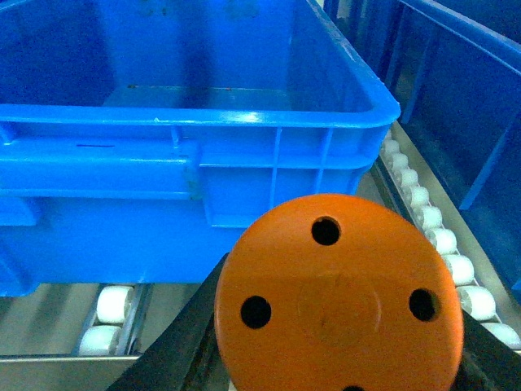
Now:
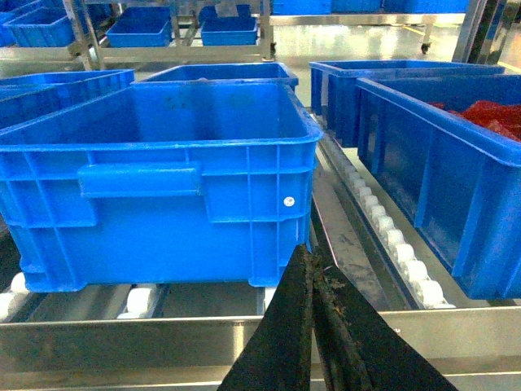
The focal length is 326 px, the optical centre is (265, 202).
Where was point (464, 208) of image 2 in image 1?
out of view
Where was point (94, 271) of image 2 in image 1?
[47, 273]
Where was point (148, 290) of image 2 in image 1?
[125, 291]
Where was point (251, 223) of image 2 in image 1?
hidden
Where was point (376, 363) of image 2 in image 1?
on the gripper
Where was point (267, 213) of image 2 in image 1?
hidden
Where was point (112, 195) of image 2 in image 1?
[53, 192]
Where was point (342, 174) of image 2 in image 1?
hidden
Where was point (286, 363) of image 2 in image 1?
on the gripper
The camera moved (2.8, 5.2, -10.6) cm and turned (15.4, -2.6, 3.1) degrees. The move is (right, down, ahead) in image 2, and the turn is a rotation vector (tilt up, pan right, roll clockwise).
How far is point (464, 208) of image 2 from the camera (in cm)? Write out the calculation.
In image 1: out of view, so can't triangulate
Depth ≈ 33.1 cm
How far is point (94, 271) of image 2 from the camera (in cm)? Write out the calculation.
In image 1: (47, 273)
Lens distortion: small
With the camera's turn undone = (47, 273) rotated by (-15.4, 2.6, -3.1) degrees = (53, 382)
Disparity in y = 382 − 271 = 111 px
Pixels from centre = 382 − 202 = 180 px
Depth = (focal length × move down − pixels from centre × move ahead) ÷ disparity = (326 × 5.2 − 180 × (-10.6)) ÷ 111 = (1695.2 − (-1908)) ÷ 111 = 3603.2 ÷ 111 = 32.5 cm
